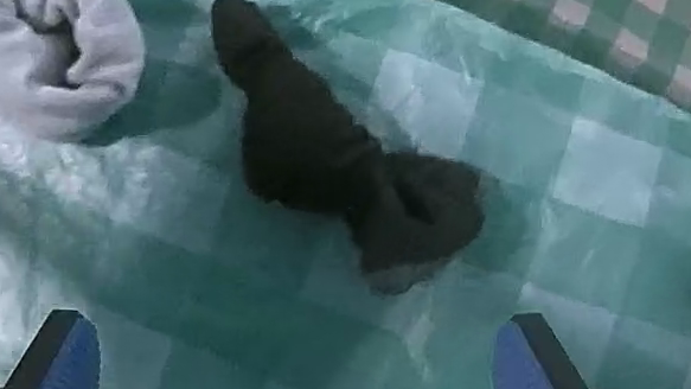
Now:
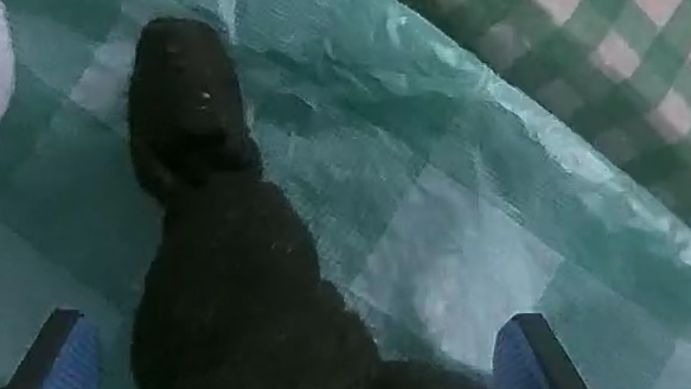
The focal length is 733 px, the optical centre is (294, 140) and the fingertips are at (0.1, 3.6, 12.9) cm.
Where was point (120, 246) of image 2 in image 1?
[224, 136]
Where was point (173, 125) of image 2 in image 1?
[242, 42]
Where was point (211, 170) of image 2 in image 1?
[264, 60]
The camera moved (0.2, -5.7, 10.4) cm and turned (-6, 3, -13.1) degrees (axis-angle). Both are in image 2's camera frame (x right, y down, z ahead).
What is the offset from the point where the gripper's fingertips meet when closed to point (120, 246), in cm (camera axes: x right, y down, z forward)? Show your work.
In image 1: (224, 136)
Lens distortion: small
Without the rotation = (224, 136) rotated by (6, -3, 13.1) degrees = (196, 39)
Disparity in y = 39 - 246 = -207 px
Pixels from centre = 39 - 140 = -101 px
Depth = (focal length * move down - pixels from centre * move ahead) / disparity = (733 * (-5.7) - (-101) * 10.4) / (-207) = (-4178.1 - (-1050.4)) / (-207) = -3127.7 / (-207) = 15.1 cm
Right of the camera = (x - centre x) * depth / focal length = (120 - 294) * 15.1 / 733 = -3.6 cm
Down from the camera = (y - centre y) * depth / focal length = (246 - 140) * 15.1 / 733 = 2.2 cm
Offset = (right, down, depth) - fingertips = (-3.6, 2.2, 15.1) - (0.1, 3.6, 12.9) = (-3.7, -1.4, 2.2) cm
Would the fingertips close on that exact spot? no
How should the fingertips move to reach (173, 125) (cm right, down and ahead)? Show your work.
In image 1: (242, 42)
Lens distortion: small
Without the rotation = (242, 42) rotated by (6, -3, 13.1) degrees = (235, -51)
Disparity in y = -51 - 125 = -176 px
Pixels from centre = -51 - 140 = -191 px
Depth = (focal length * move down - pixels from centre * move ahead) / disparity = (733 * (-5.7) - (-191) * 10.4) / (-176) = (-4178.1 - (-1986.4)) / (-176) = -2191.7 / (-176) = 12.5 cm
Right of the camera = (x - centre x) * depth / focal length = (173 - 294) * 12.5 / 733 = -2.1 cm
Down from the camera = (y - centre y) * depth / focal length = (125 - 140) * 12.5 / 733 = -0.3 cm
Offset = (right, down, depth) - fingertips = (-2.1, -0.3, 12.5) - (0.1, 3.6, 12.9) = (-2.2, -3.9, -0.4) cm
Would the fingertips close on that exact spot? no
